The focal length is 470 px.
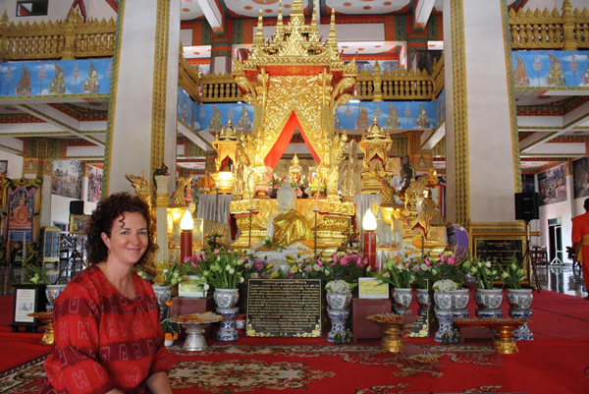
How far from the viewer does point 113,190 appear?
778 centimetres

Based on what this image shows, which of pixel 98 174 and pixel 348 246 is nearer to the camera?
pixel 348 246

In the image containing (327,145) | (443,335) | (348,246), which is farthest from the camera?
(327,145)

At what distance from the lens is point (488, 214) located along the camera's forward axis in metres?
7.23

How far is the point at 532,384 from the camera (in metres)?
2.26

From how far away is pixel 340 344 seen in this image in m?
3.19

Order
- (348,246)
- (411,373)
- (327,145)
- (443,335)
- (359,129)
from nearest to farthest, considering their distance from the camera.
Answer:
1. (411,373)
2. (443,335)
3. (348,246)
4. (327,145)
5. (359,129)

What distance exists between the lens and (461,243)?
23.0 feet

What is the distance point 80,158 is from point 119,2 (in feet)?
21.3

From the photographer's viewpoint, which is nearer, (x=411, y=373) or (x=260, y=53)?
(x=411, y=373)

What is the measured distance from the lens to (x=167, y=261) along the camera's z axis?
452cm

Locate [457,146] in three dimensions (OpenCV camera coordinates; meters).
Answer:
(2.65, -0.81, 7.62)

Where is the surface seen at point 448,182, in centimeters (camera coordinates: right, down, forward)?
(264, -25, 809)

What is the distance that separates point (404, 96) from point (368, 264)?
7.91 meters

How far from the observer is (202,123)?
1070cm

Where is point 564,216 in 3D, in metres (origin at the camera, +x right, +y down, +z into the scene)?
(9.16, 0.66, 15.95)

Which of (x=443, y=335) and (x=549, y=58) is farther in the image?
(x=549, y=58)

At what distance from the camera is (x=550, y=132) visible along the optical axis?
10.9 meters

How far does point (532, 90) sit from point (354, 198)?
360 centimetres

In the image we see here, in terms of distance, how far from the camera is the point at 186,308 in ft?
10.9

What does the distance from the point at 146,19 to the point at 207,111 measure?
278 centimetres

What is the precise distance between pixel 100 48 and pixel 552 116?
9.72m

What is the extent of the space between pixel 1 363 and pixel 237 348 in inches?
54.0
